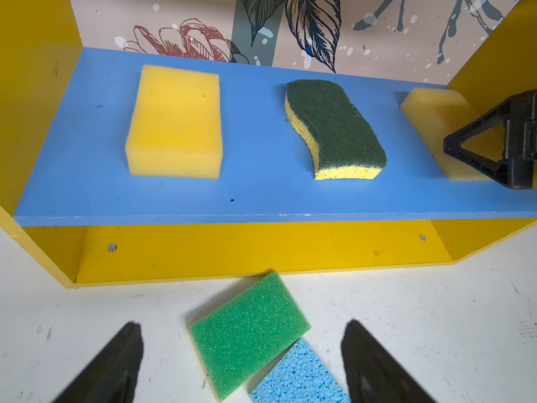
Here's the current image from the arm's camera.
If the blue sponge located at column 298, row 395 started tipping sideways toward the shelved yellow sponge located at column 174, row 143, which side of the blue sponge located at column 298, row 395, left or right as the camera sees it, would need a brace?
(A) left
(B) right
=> (A)
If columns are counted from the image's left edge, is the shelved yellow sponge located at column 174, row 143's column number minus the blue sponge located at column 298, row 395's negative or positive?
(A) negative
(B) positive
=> (A)
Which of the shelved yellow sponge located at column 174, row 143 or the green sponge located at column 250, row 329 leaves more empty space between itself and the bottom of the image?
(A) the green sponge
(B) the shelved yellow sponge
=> (B)
